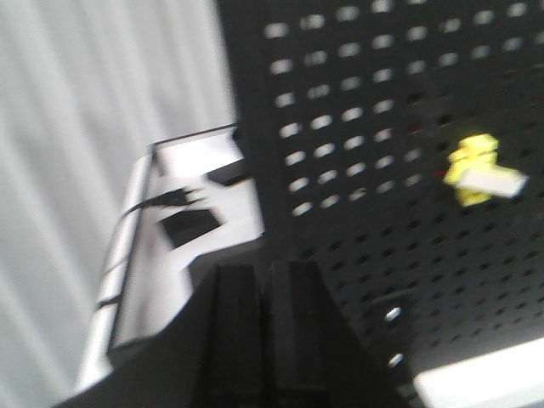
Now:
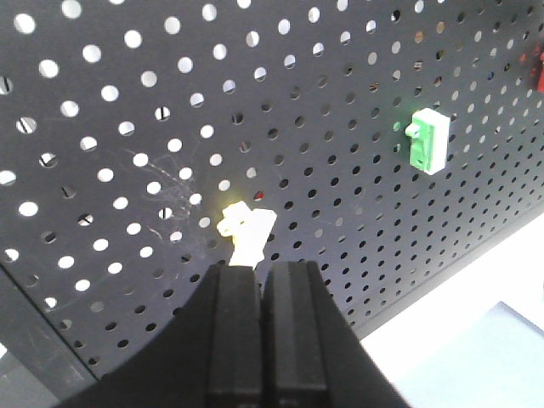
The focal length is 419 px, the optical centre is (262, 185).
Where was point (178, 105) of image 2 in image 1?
[464, 21]
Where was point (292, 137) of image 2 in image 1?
out of view
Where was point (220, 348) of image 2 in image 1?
on the gripper
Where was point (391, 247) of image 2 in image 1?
out of view
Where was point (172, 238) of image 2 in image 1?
[410, 155]
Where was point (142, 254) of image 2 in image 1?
[381, 162]
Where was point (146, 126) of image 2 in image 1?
[431, 35]
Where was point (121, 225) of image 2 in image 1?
[376, 128]
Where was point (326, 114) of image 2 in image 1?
out of view
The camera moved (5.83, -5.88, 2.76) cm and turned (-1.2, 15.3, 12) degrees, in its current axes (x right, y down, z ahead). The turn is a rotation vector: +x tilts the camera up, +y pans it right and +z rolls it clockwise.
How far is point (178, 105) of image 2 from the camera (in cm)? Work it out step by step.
In image 1: (464, 21)
Lens distortion: small
Corrected for the turn = (464, 21) rotated by (1.2, -15.3, -12) degrees = (306, -1)
Parallax in x = 306 - 178 = 128 px
Pixels from centre = 306 - 262 = 44 px
Depth = (focal length * move right - pixels from centre * move ahead) / parallax = (419 * 5.83 - 44 * 2.76) / 128 = (2442.77 - 121.44) / 128 = 2321.33 / 128 = 18.1 cm
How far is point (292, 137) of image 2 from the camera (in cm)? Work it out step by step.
In image 1: out of view, so can't triangulate
Depth: about 22.2 cm
